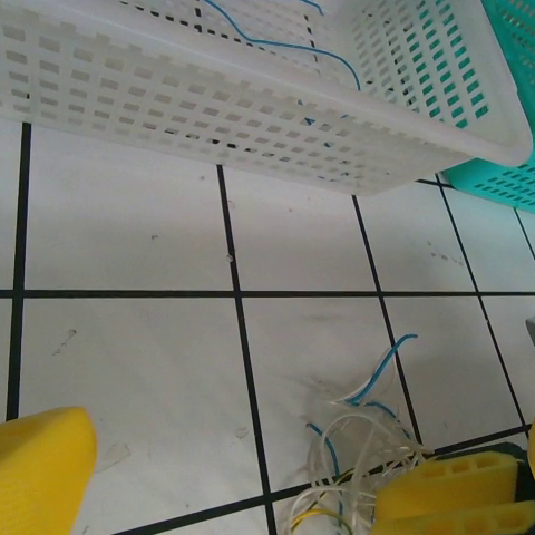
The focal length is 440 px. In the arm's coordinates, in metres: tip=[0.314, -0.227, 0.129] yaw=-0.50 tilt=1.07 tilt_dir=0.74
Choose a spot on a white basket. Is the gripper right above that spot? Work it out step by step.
White basket: at (156, 75)
Going straight down, the gripper lands at: (162, 473)
Error right in the picture ≈ -0.046 m
Error up in the picture ≈ 0.133 m
Picture right, in the arm's axes = (cos(yaw), sin(yaw)) = (cos(-0.50), sin(-0.50)) = (0.878, -0.479)
Picture up, in the arm's axes = (-sin(yaw), cos(yaw)) = (0.479, 0.878)
Move = error right × picture right + error up × picture up = -0.046 × (0.878, -0.479) + 0.133 × (0.479, 0.878) = (0.023, 0.139) m
New position = tip + move = (0.314, -0.227) + (0.023, 0.139) = (0.337, -0.088) m
Distance to move = √(0.023² + 0.139²) = 0.141 m
Lined up (within 0.02 m)? 0.141 ≥ 0.02, so no
